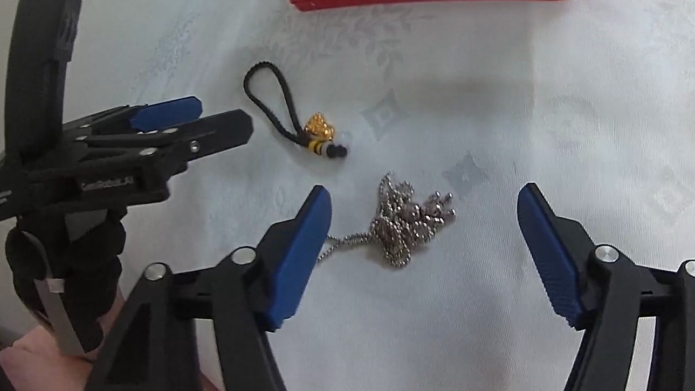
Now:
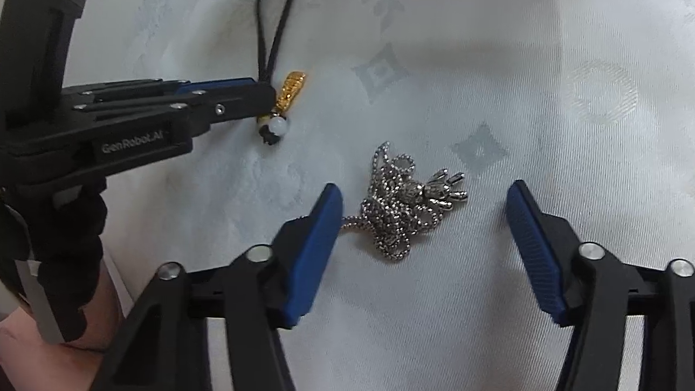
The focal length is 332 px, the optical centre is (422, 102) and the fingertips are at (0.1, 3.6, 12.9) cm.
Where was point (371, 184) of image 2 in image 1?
[378, 206]
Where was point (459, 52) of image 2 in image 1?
[449, 94]
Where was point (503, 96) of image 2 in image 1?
[484, 130]
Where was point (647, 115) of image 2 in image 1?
[608, 138]
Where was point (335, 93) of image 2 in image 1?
[347, 133]
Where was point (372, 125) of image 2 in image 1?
[378, 158]
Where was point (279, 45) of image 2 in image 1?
[297, 91]
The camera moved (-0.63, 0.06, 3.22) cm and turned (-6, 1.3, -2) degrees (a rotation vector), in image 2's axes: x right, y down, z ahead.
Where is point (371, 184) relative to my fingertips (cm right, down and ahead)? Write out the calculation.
Same point in image 1: (378, 206)
Lens distortion: too large to triangulate
Estimated depth ≈ 14.0 cm
Right of the camera ≈ -2.2 cm
Down from the camera ≈ 3.6 cm
From the fingertips = (right, down, depth) − fingertips = (-2.2, 3.6, 14.0) − (0.1, 3.6, 12.9) = (-2.3, 0.0, 1.1) cm
If I closed now, would that point be between the fingertips? maybe
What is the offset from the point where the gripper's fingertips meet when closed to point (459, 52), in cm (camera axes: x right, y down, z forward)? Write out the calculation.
Same point in image 1: (449, 94)
Lens distortion: small
Corrected for the turn = (449, 94) rotated by (6, -1.3, 2) degrees = (442, 60)
Disparity in x = 442 − 459 = -17 px
Pixels from centre = 442 − 422 = 20 px
Depth = (focal length × move right − pixels from centre × move ahead) / disparity = (332 × (-0.63) − 20 × 3.22) / (-17) = (-209.16 − 64.4) / (-17) = -273.56 / (-17) = 16.1 cm
Right of the camera = (x − centre x) × depth / focal length = (459 − 422) × 16.1 / 332 = 1.8 cm
Down from the camera = (y − centre y) × depth / focal length = (52 − 102) × 16.1 / 332 = -2.4 cm
From the fingertips = (right, down, depth) − fingertips = (1.8, -2.4, 16.1) − (0.1, 3.6, 12.9) = (1.7, -6.0, 3.2) cm
If I closed now, would that point be between the fingertips? no
